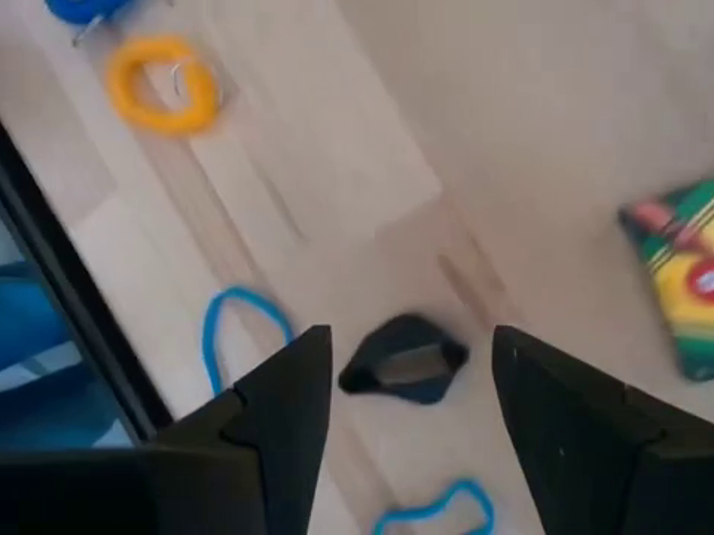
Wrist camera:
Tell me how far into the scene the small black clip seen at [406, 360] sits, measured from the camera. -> It's roughly 0.200 m from the lens.
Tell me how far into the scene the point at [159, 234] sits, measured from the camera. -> It's roughly 0.246 m from the lens.
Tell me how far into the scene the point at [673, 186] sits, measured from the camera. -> It's roughly 0.174 m from the lens.
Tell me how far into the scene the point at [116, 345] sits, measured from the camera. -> It's roughly 0.266 m from the lens.
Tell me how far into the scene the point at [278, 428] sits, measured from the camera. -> It's roughly 0.064 m from the lens.
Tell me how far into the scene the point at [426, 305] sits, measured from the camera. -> It's roughly 0.210 m from the lens.
